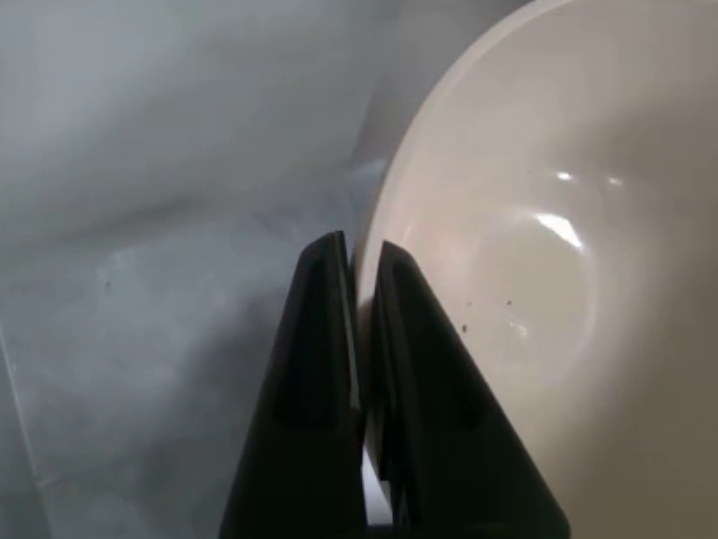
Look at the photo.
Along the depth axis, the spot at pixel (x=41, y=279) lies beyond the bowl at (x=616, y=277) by 472 millimeters.
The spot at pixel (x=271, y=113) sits 384 millimeters from the camera.
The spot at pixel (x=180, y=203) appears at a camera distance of 509 millimeters.
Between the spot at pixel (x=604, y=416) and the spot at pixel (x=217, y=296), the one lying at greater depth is the spot at pixel (x=217, y=296).
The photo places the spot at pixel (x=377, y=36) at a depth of 330 millimeters.
